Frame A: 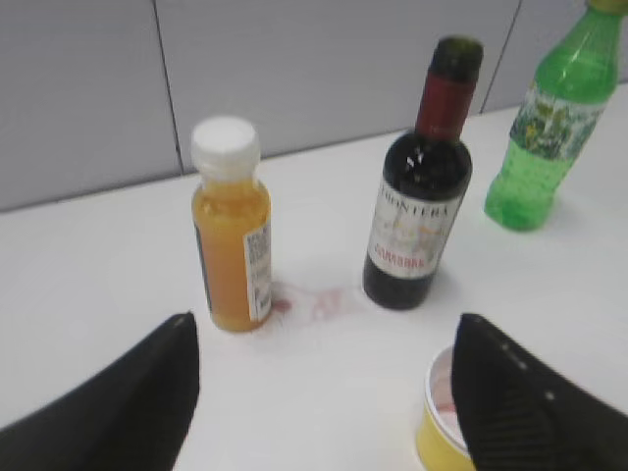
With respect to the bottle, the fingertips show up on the left side of the frame.
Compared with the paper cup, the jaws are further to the left in the image.
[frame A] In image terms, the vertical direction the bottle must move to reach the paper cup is down.
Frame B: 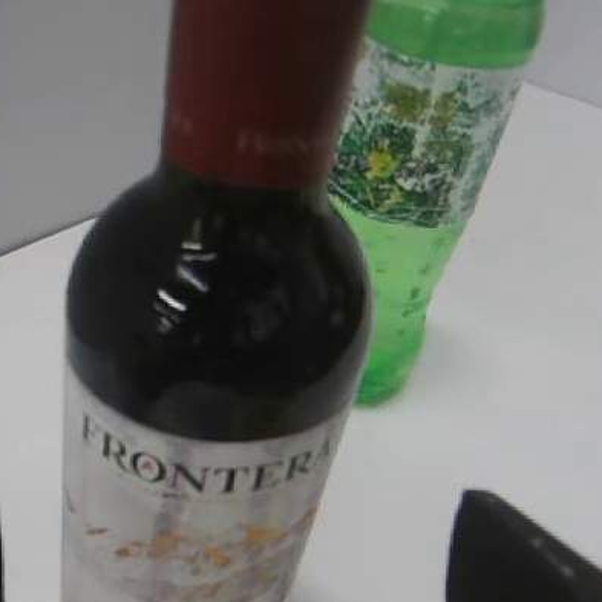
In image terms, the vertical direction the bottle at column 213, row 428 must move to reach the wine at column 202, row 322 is up.
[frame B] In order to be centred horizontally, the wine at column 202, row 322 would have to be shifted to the right.
